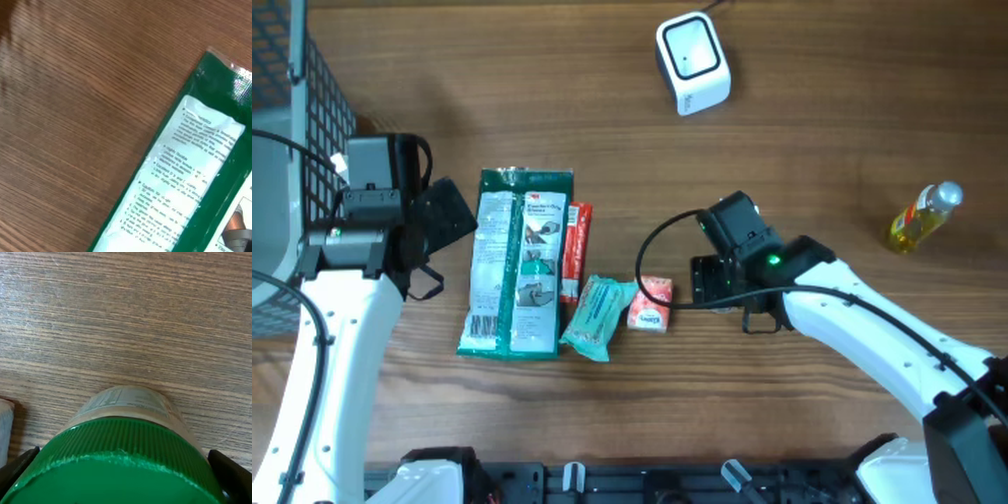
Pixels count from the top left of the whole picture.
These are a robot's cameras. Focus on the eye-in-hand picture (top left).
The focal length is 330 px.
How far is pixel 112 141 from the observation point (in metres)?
0.263

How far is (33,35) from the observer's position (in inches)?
10.35

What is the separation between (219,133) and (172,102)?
0.141 ft

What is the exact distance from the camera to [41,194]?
0.251m

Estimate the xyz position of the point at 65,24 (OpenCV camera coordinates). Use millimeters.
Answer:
(-50, -82, 268)

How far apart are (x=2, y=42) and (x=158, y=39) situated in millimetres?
127

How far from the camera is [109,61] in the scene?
27.0cm

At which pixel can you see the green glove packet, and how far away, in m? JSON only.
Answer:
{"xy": [209, 228], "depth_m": 0.251}

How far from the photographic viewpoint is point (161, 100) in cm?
27.3

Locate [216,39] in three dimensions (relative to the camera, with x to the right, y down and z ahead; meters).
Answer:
(0.073, -0.071, 0.285)

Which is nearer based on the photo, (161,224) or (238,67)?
(161,224)

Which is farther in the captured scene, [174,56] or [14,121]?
[174,56]

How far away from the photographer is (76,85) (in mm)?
264

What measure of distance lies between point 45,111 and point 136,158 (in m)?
0.082

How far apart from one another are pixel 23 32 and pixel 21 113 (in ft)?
0.216

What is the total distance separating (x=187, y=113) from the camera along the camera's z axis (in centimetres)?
26.8

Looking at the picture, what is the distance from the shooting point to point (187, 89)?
275 mm
